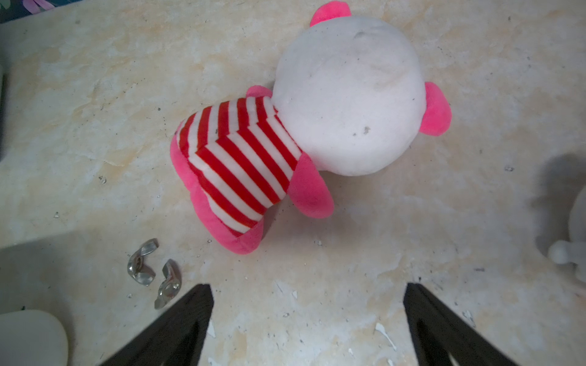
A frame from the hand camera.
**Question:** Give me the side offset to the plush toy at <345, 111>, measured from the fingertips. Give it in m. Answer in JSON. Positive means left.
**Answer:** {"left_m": -0.025}

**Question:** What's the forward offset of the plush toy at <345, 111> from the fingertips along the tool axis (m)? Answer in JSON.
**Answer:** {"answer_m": 0.064}

